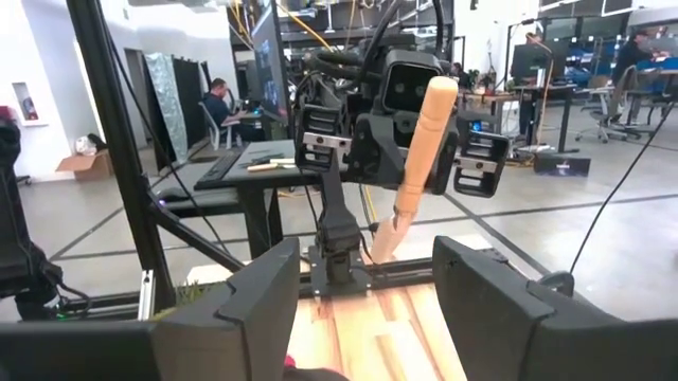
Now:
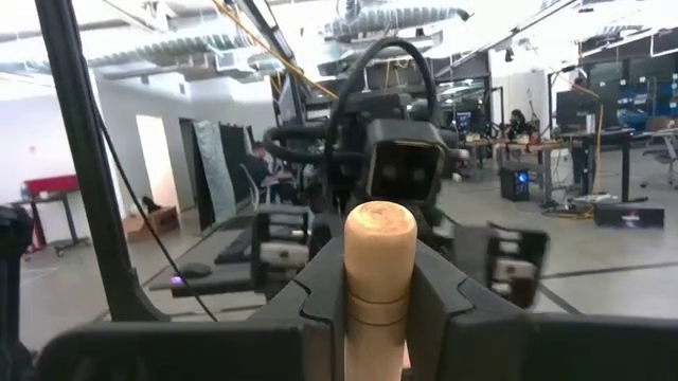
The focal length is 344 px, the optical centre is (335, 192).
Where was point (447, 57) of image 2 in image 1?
[413, 1]
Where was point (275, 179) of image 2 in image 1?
[237, 119]
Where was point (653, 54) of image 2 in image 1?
[604, 13]
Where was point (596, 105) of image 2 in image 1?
[548, 59]
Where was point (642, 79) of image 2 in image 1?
[591, 39]
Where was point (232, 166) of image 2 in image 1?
[187, 105]
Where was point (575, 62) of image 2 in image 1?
[534, 16]
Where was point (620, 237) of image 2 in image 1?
[551, 183]
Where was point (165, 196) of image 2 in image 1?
hidden
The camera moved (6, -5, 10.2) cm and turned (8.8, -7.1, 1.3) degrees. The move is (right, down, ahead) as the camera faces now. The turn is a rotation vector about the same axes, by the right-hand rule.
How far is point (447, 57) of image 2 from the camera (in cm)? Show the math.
Match in image 1: (413, 1)
Lens distortion: small
With the camera's turn undone = (413, 1) rotated by (-8.8, 7.1, -1.3) degrees = (448, 58)
Parallax in x = 448 − 447 = 1 px, too small to triangulate
Depth by eye ≈ 594.4 cm
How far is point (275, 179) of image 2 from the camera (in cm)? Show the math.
Match in image 1: (237, 119)
Lens distortion: small
With the camera's turn undone = (237, 119) rotated by (-8.8, 7.1, -1.3) degrees = (282, 176)
Parallax in x = 282 − 275 = 7 px, too small to triangulate
Depth by eye ≈ 457.5 cm
